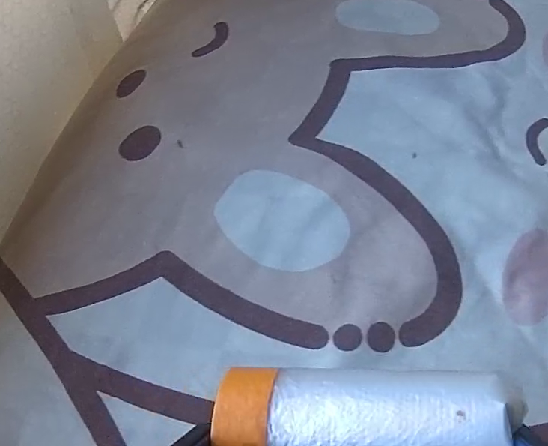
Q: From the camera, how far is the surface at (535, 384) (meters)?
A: About 0.207 meters
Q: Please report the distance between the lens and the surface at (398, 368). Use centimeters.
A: About 21.6 centimeters
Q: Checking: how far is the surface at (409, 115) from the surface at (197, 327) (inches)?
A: About 6.0 inches
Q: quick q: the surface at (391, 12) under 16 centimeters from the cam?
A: No
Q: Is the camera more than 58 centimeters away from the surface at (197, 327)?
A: No
